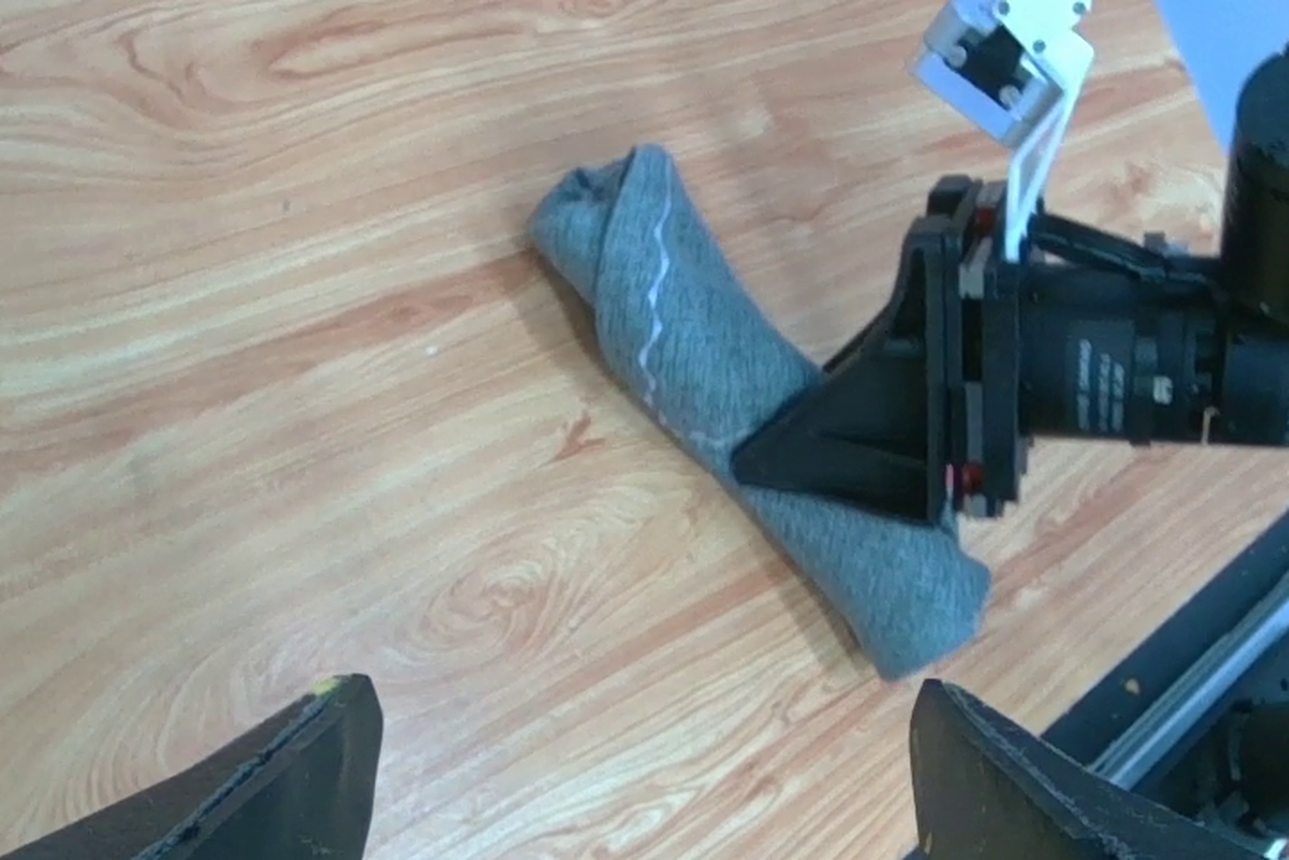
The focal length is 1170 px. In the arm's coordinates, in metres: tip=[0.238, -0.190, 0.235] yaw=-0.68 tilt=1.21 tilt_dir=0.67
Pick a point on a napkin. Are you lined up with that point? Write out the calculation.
Napkin: pixel (686, 345)
Spot straight below the gripper: (256, 803)
Offset right in the picture ≈ 0.119 m
Offset up in the picture ≈ 0.157 m
Picture right, in the arm's axes = (cos(yaw), sin(yaw)) = (cos(-0.68), sin(-0.68)) = (0.778, -0.629)
Picture up, in the arm's axes = (-sin(yaw), cos(yaw)) = (0.629, 0.778)
Move = offset right * picture right + offset up * picture up = 0.119 * (0.778, -0.629) + 0.157 * (0.629, 0.778) = (0.191, 0.047) m
New position = tip + move = (0.238, -0.190) + (0.191, 0.047) = (0.429, -0.143) m
Length of the move = sqrt(0.191^2 + 0.047^2) = 0.197 m
Lined up (within 0.02 m)? 0.197 >= 0.02, so no
